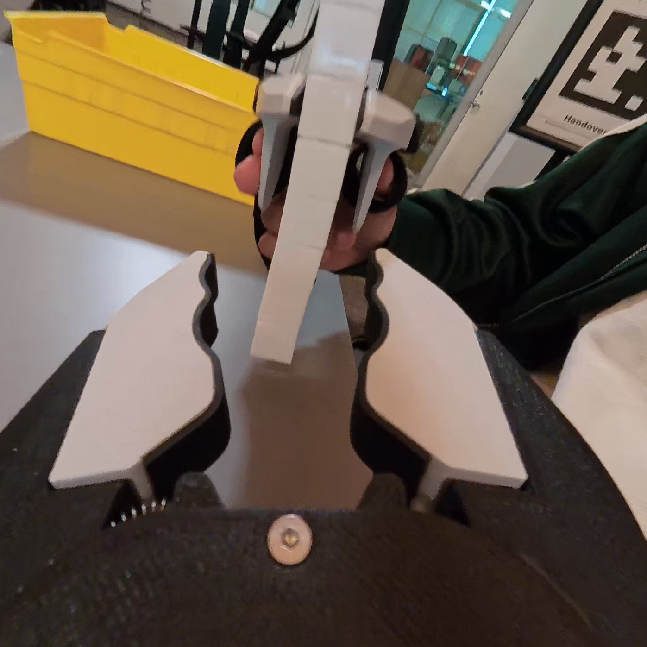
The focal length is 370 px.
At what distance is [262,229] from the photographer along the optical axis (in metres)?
0.246

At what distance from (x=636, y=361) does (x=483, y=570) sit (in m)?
0.302

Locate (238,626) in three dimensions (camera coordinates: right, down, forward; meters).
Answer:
(-0.010, 0.034, 0.046)

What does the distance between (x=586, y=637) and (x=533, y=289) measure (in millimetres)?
352

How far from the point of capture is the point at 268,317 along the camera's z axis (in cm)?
16.8

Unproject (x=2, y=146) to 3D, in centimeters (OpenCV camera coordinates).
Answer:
(-30.0, -16.7, 30.8)

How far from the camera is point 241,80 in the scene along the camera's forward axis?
0.486 m

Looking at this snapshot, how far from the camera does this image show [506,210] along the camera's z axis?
38.8 centimetres

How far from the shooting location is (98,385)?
7.6cm

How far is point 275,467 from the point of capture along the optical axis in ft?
0.685

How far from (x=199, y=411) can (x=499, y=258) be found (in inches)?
14.06

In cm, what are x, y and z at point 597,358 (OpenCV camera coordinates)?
(19.8, 2.2, 29.4)

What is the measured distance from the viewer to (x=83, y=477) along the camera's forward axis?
62 mm

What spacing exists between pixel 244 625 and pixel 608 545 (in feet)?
0.168

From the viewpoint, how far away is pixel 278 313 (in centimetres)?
16.7

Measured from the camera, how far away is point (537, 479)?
67 millimetres
